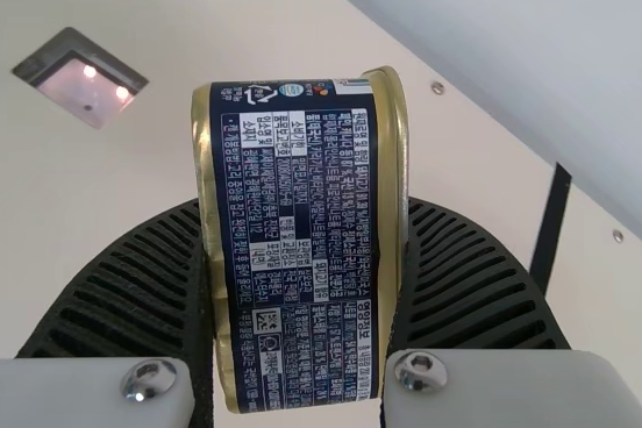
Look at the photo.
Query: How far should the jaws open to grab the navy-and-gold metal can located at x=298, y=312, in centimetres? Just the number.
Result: 4.5
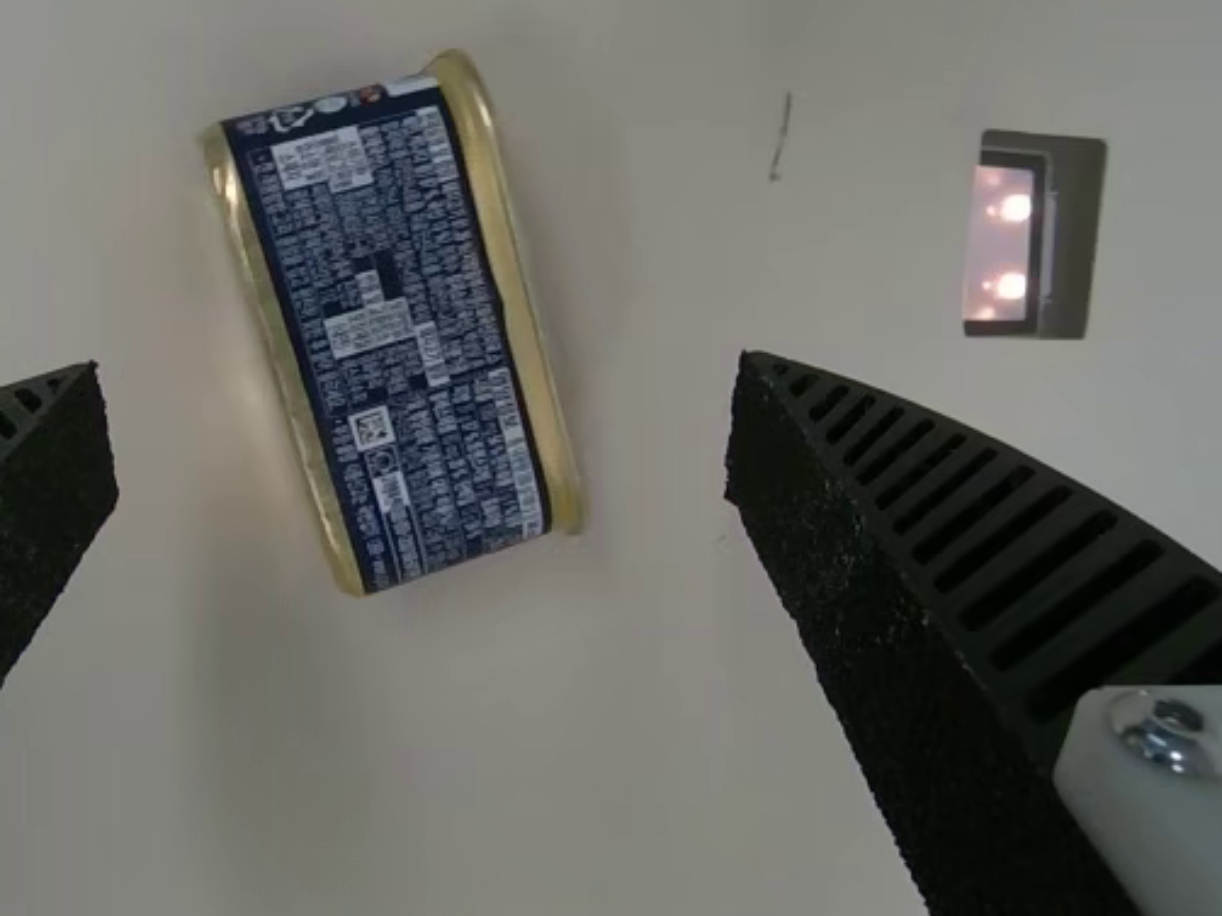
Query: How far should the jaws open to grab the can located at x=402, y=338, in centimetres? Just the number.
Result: 4.9
